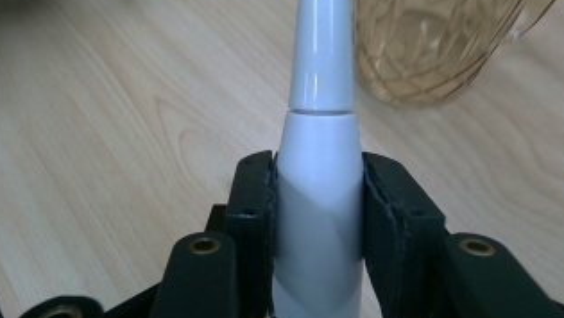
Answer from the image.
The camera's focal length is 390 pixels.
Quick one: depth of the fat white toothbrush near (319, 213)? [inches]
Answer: The depth is 3.5 in.
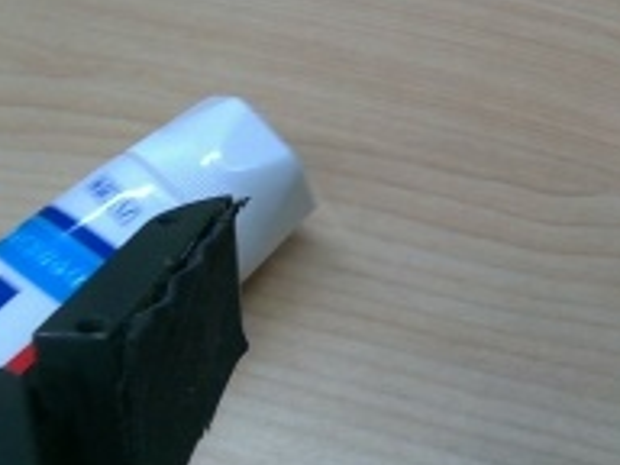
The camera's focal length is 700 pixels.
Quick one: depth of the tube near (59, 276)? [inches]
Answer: The depth is 5.6 in.
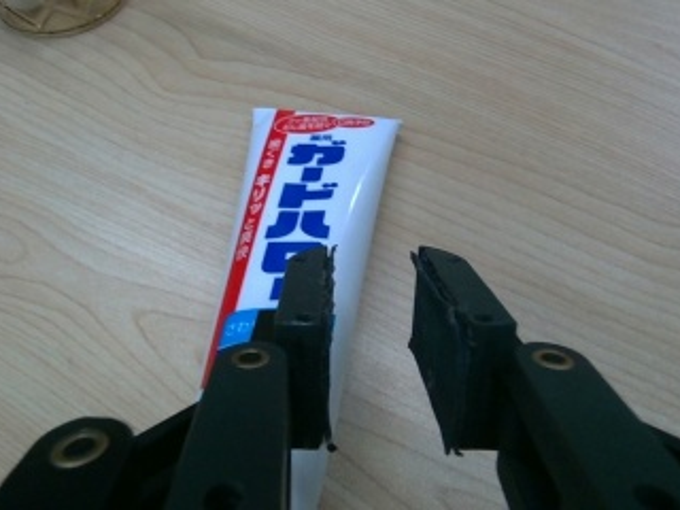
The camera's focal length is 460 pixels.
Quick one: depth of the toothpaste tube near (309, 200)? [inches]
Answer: The depth is 6.1 in.
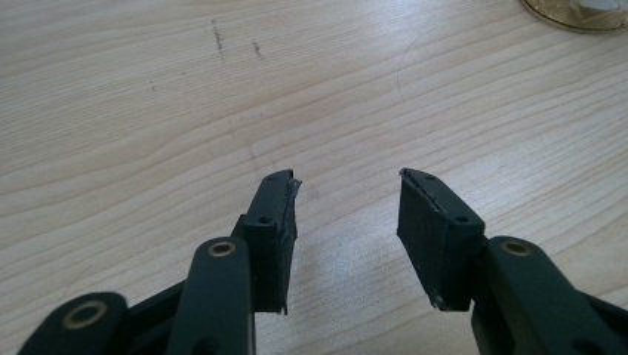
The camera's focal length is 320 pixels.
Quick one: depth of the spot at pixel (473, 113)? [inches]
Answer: The depth is 6.2 in.
